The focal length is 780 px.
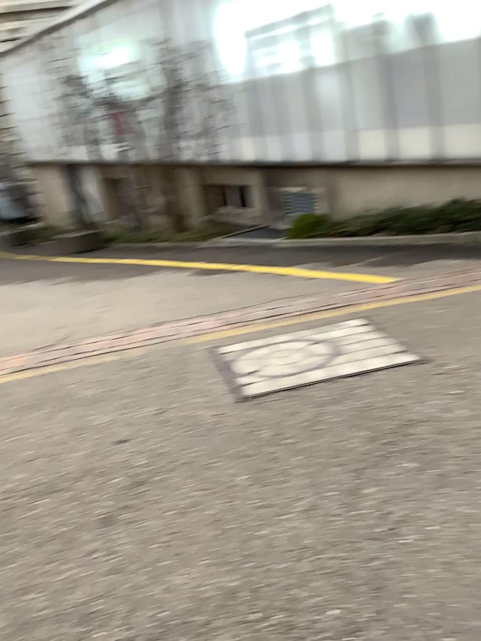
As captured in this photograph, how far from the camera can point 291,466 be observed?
135 inches

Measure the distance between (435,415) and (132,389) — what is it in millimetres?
1906

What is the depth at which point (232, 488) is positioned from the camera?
3315 mm

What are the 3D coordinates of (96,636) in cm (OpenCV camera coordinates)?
(-46, 100, 247)

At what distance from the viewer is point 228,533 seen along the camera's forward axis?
2963 millimetres

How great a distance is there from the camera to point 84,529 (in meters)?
3.18

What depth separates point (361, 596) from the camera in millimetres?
2445

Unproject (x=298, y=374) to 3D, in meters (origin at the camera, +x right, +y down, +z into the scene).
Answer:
(0.34, 0.32, 4.54)

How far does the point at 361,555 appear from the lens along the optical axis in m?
2.67

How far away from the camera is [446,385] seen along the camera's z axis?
4075 mm

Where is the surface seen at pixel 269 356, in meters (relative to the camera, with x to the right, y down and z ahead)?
(0.18, 0.23, 4.97)

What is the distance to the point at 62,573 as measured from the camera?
9.44 ft

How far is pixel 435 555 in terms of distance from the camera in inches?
102
